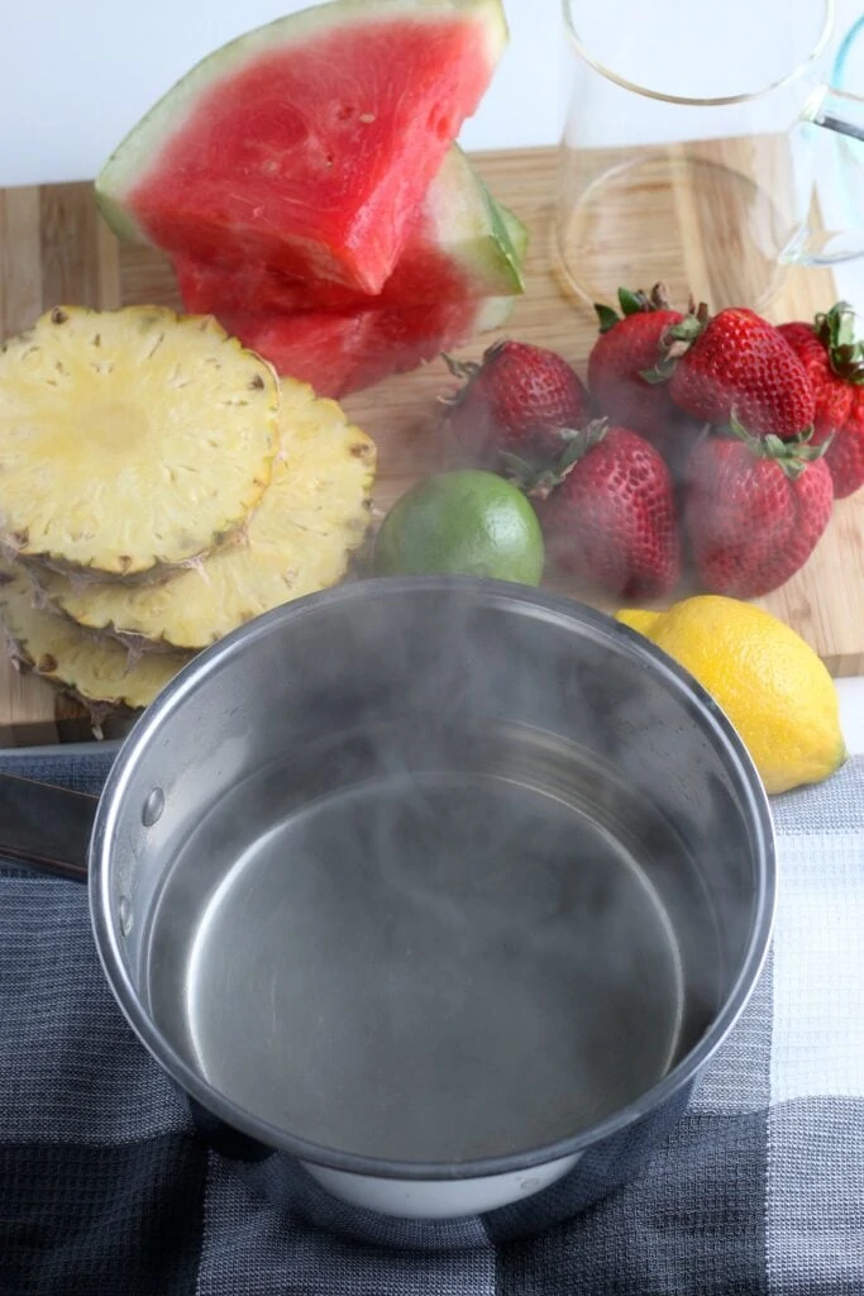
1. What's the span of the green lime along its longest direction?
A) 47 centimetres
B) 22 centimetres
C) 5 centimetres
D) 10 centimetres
C
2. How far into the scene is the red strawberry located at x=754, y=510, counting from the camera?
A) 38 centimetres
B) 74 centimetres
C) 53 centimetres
B
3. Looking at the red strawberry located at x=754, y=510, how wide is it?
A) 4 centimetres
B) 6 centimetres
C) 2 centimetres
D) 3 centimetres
A
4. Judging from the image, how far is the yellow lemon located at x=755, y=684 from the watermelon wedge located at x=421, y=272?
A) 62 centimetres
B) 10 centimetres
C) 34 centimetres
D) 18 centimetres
D
